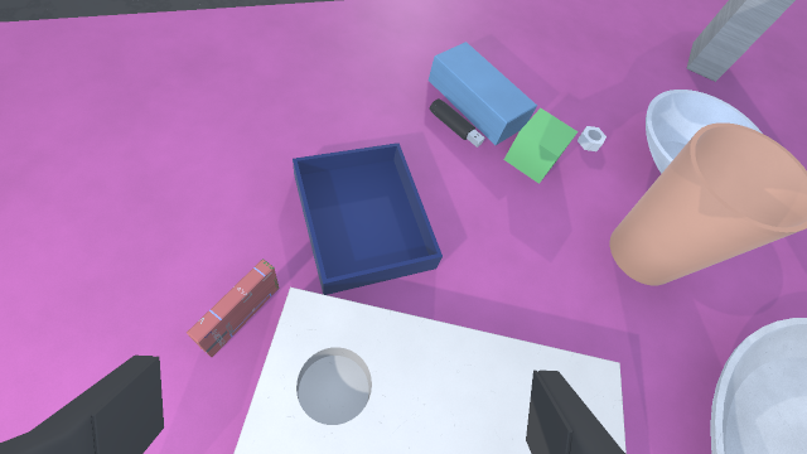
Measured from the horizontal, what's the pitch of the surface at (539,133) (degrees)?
around 0°

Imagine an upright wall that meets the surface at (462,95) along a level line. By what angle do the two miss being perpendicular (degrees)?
around 90°

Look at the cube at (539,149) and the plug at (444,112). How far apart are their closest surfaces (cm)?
around 2.2 centimetres

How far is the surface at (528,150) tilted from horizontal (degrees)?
around 90°

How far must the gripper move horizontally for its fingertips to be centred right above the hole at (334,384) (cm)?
around 2.8 centimetres

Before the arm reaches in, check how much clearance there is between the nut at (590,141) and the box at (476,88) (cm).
around 4.8 centimetres

